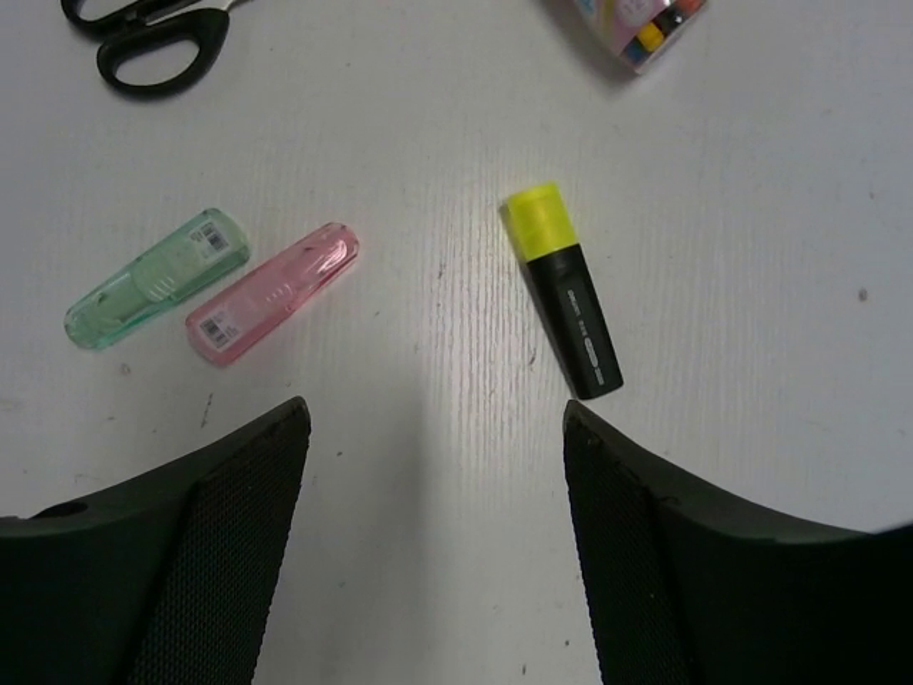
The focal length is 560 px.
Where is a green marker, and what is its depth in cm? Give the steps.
Position in the image: (207, 249)
Edges: (71, 339), (239, 227)
Apparent span = sqrt((239 - 71)^2 + (339 - 227)^2) = 202 px
Physical span: about 8.7 cm
Distance = focal length * physical span / apparent span = 560 * 8.7 / 202 = 24.1 cm
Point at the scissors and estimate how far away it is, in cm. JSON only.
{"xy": [137, 29], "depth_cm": 24.7}
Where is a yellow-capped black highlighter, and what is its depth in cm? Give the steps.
Position in the image: (544, 234)
Edges: (526, 190), (603, 394)
Apparent span = sqrt((603 - 526)^2 + (394 - 190)^2) = 218 px
Physical span: about 10.4 cm
Distance = focal length * physical span / apparent span = 560 * 10.4 / 218 = 26.7 cm
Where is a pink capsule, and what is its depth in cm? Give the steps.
Position in the image: (226, 327)
Edges: (197, 349), (347, 229)
Apparent span = sqrt((347 - 197)^2 + (349 - 229)^2) = 192 px
Physical span: about 8.5 cm
Distance = focal length * physical span / apparent span = 560 * 8.5 / 192 = 24.8 cm
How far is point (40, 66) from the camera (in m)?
0.247
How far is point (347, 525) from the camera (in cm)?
26.1
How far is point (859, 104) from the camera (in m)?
0.306
